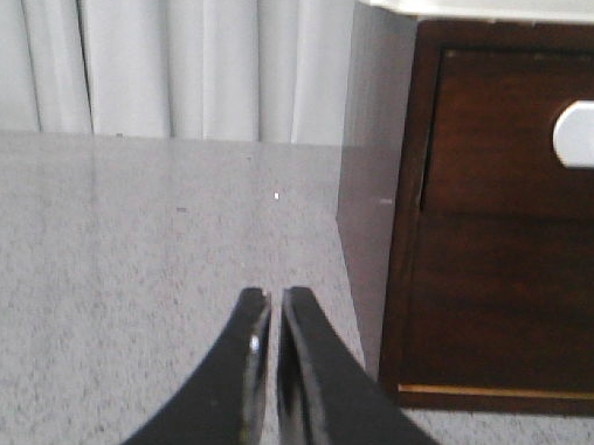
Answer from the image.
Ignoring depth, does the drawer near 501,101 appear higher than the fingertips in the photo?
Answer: Yes.
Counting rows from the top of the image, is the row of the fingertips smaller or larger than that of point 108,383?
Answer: Smaller.
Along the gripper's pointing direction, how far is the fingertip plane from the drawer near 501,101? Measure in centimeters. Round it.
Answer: 16 centimeters.
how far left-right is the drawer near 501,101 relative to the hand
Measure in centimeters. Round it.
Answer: 11 centimeters to the right.
